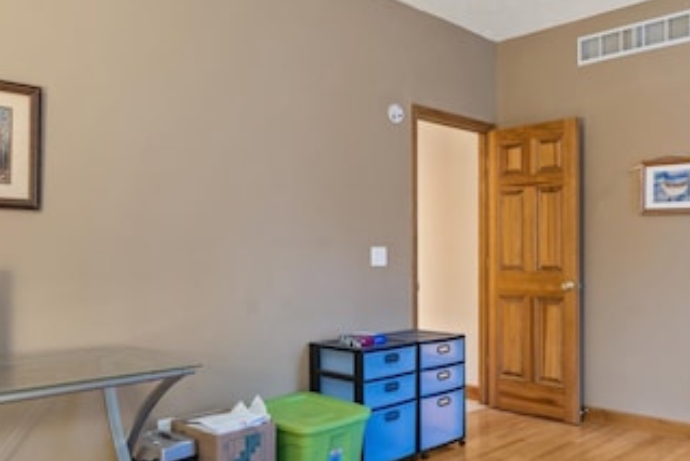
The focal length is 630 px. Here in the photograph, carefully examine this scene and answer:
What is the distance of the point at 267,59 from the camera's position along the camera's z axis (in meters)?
3.49

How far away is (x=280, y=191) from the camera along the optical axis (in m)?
3.51

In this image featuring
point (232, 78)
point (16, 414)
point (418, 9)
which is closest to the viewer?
point (16, 414)

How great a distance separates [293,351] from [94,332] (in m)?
1.01

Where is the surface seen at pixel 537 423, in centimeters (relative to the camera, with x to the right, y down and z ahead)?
(131, 131, 409)

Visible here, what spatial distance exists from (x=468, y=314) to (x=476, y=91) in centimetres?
177

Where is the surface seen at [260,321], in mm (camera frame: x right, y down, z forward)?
(-408, 474, 3414)

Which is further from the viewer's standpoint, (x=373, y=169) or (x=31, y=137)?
(x=373, y=169)

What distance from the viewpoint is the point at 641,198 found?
151 inches

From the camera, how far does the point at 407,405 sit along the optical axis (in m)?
3.46

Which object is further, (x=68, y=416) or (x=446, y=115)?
(x=446, y=115)

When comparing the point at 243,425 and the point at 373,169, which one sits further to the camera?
the point at 373,169

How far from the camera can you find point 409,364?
350 centimetres

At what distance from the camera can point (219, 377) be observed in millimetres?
3264

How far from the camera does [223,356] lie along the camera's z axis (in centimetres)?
328

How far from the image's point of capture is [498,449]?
3.60 metres

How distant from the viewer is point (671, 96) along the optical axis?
3681 millimetres

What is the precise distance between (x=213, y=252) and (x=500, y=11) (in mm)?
2483

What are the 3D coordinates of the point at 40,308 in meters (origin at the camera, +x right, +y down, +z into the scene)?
(-1.17, 0.31, 2.80)

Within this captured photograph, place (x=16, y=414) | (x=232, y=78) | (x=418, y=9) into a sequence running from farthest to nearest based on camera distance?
(x=418, y=9) > (x=232, y=78) > (x=16, y=414)

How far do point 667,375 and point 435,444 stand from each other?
5.04 ft

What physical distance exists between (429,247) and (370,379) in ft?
7.34

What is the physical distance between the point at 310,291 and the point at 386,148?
1025 millimetres
